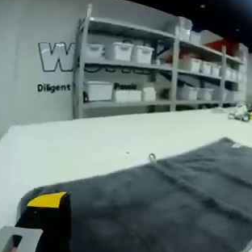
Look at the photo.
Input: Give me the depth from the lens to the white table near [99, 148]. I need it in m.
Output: 0.59 m.
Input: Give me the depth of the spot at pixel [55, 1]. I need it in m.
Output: 2.01 m.
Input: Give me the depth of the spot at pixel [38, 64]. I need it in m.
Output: 2.20 m.
